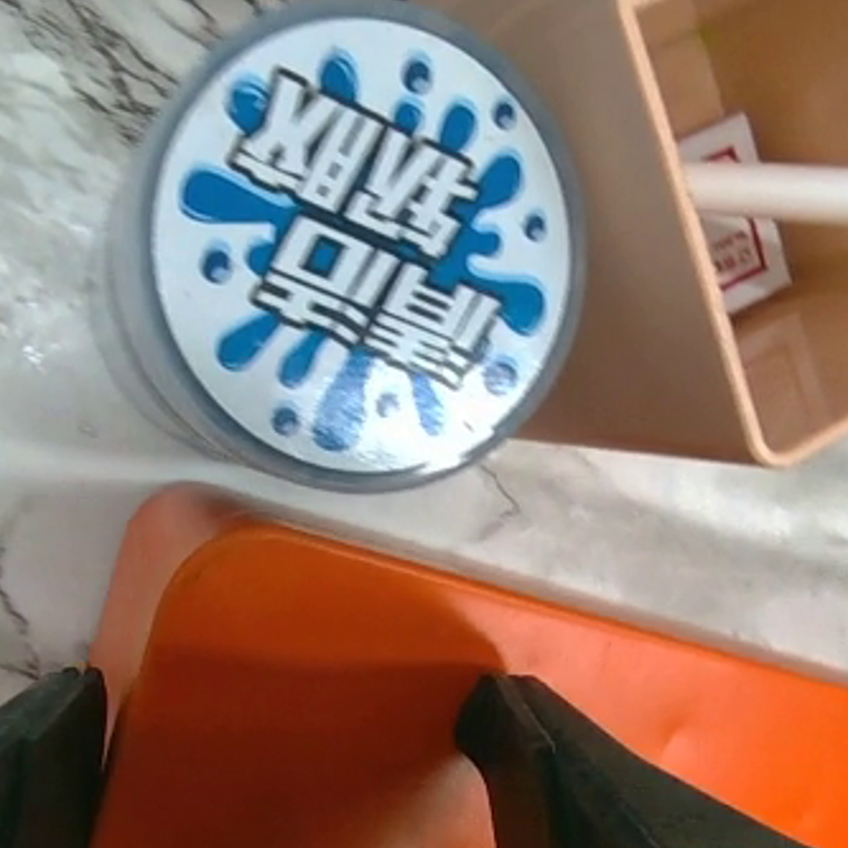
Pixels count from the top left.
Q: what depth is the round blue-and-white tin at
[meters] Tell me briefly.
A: Maybe 0.134 metres.
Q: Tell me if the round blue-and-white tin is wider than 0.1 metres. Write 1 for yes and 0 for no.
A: 0
